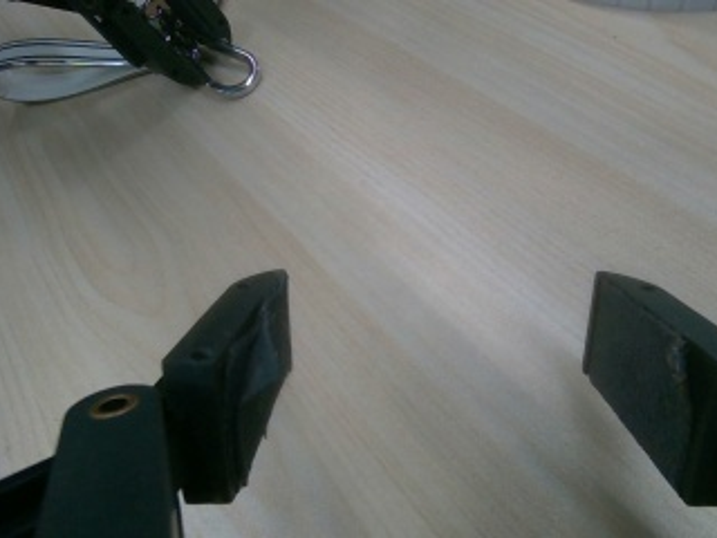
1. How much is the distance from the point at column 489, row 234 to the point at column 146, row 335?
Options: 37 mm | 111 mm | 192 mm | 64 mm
111 mm
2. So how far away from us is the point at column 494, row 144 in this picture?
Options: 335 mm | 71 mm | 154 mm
154 mm
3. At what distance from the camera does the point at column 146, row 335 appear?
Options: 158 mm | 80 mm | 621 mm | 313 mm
158 mm
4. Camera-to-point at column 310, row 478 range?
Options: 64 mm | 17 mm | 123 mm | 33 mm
123 mm
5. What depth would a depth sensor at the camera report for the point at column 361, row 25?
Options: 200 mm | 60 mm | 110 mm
200 mm
